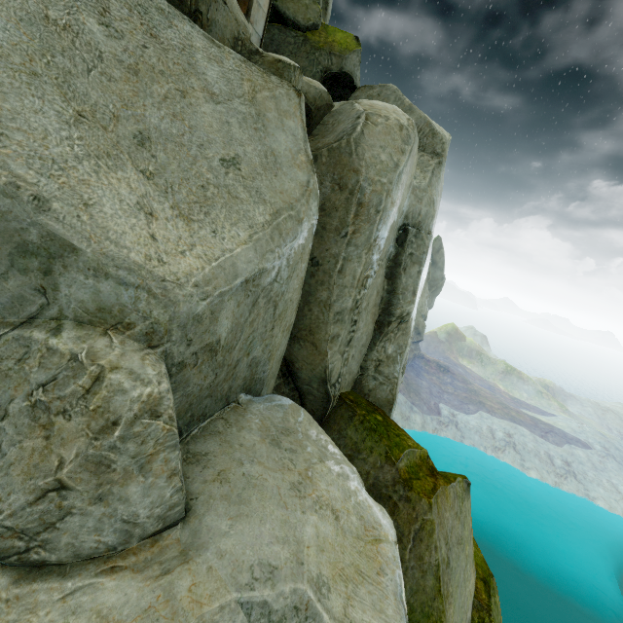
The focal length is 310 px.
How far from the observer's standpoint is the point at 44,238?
2.12 meters

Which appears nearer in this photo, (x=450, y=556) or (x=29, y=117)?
(x=29, y=117)

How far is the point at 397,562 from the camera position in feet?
10.2

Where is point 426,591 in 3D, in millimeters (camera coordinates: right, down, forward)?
(2110, 5120, 5699)

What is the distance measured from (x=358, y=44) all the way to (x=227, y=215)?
39.1ft

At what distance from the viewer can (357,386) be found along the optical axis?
8.62m

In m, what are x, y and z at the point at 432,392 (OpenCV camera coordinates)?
(19.20, 12.88, 49.34)

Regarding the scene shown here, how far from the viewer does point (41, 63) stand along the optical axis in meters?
2.36

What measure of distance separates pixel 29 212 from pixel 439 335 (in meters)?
79.3

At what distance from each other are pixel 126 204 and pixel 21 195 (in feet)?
2.19

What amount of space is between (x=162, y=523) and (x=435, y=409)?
49884 millimetres

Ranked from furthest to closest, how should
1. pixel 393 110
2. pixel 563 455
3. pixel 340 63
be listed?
pixel 563 455 → pixel 340 63 → pixel 393 110

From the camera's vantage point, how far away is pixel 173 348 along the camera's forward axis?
2.63m

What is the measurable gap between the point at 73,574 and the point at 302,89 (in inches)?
303

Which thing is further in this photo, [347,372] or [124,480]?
[347,372]

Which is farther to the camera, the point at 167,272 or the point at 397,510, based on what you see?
the point at 397,510

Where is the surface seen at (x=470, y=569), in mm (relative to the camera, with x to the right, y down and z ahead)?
(3908, 6346, 7648)

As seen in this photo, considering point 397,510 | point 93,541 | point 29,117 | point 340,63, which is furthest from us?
point 340,63

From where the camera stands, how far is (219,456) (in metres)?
3.16

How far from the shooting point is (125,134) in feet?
9.26

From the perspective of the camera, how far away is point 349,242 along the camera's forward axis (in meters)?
6.06

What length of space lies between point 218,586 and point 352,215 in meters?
5.45

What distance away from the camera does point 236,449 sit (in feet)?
10.9
